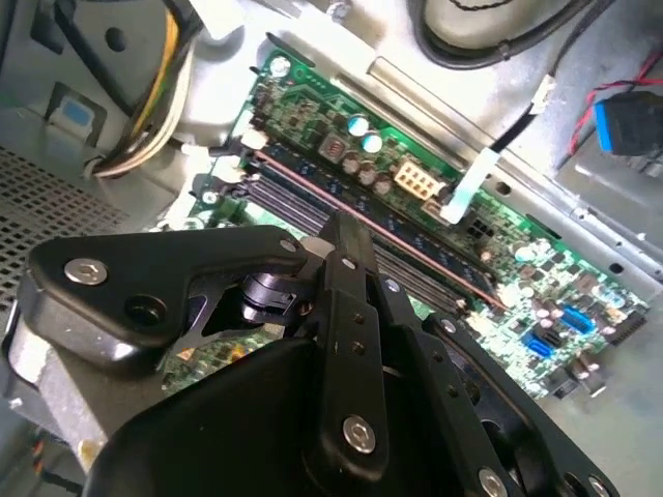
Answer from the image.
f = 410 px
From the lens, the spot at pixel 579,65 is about 7.3 in away.
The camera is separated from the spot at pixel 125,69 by 7.6 in.
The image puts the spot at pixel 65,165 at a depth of 7.3 in.
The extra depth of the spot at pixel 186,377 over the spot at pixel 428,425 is 7.4 in.
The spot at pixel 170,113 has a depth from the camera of 7.6 in.
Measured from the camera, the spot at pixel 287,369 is 3.1 in away.
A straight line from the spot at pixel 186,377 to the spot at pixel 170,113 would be 6.5 in long.
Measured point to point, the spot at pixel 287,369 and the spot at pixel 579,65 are 7.6 in apart.
